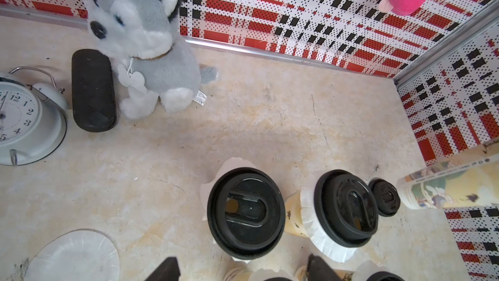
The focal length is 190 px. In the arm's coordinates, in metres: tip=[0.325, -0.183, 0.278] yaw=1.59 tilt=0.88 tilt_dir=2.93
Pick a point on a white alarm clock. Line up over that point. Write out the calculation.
White alarm clock: pixel (20, 127)
Spot straight below the gripper: (201, 248)
Offset right in the picture ≈ -0.282 m
Offset up in the picture ≈ 0.158 m
Picture right, in the arm's axes = (cos(yaw), sin(yaw)) = (cos(1.59), sin(1.59)) = (-0.019, 1.000)
Picture up, in the arm's axes = (-sin(yaw), cos(yaw)) = (-1.000, -0.019)
Move = offset right × picture right + offset up × picture up = -0.282 × (-0.019, 1.000) + 0.158 × (-1.000, -0.019) = (-0.153, -0.285) m
New position = tip + move = (0.325, -0.183) + (-0.153, -0.285) = (0.172, -0.468) m
Length of the move = √((-0.153)² + (-0.285)²) = 0.323 m
Lined up to begin with (within 0.02 m)? 0.323 ≥ 0.02, so no
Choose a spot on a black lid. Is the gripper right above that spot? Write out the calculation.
Black lid: pixel (245, 224)
Spot straight below the gripper: (201, 248)
Offset right in the picture ≈ 0.027 m
Offset up in the picture ≈ 0.025 m
Picture right, in the arm's axes = (cos(yaw), sin(yaw)) = (cos(1.59), sin(1.59)) = (-0.019, 1.000)
Picture up, in the arm's axes = (-sin(yaw), cos(yaw)) = (-1.000, -0.019)
Move = offset right × picture right + offset up × picture up = 0.027 × (-0.019, 1.000) + 0.025 × (-1.000, -0.019) = (-0.026, 0.027) m
New position = tip + move = (0.325, -0.183) + (-0.026, 0.027) = (0.299, -0.156) m
Length of the move = √((-0.026)² + 0.027²) = 0.037 m
Lined up (within 0.02 m)? 0.037 ≥ 0.02, so no
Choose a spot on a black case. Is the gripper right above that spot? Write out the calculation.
Black case: pixel (92, 80)
Spot straight below the gripper: (201, 248)
Offset right in the picture ≈ -0.219 m
Offset up in the picture ≈ 0.265 m
Picture right, in the arm's axes = (cos(yaw), sin(yaw)) = (cos(1.59), sin(1.59)) = (-0.019, 1.000)
Picture up, in the arm's axes = (-sin(yaw), cos(yaw)) = (-1.000, -0.019)
Move = offset right × picture right + offset up × picture up = -0.219 × (-0.019, 1.000) + 0.265 × (-1.000, -0.019) = (-0.261, -0.224) m
New position = tip + move = (0.325, -0.183) + (-0.261, -0.224) = (0.064, -0.407) m
Length of the move = √((-0.261)² + (-0.224)²) = 0.344 m
Lined up (within 0.02 m)? 0.344 ≥ 0.02, so no
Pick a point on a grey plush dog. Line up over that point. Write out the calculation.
Grey plush dog: pixel (133, 26)
Spot straight below the gripper: (201, 248)
Offset right in the picture ≈ -0.117 m
Offset up in the picture ≈ 0.244 m
Picture right, in the arm's axes = (cos(yaw), sin(yaw)) = (cos(1.59), sin(1.59)) = (-0.019, 1.000)
Picture up, in the arm's axes = (-sin(yaw), cos(yaw)) = (-1.000, -0.019)
Move = offset right × picture right + offset up × picture up = -0.117 × (-0.019, 1.000) + 0.244 × (-1.000, -0.019) = (-0.242, -0.122) m
New position = tip + move = (0.325, -0.183) + (-0.242, -0.122) = (0.083, -0.305) m
Length of the move = √((-0.242)² + (-0.122)²) = 0.271 m
Lined up to begin with (within 0.02 m)? 0.271 ≥ 0.02, so no
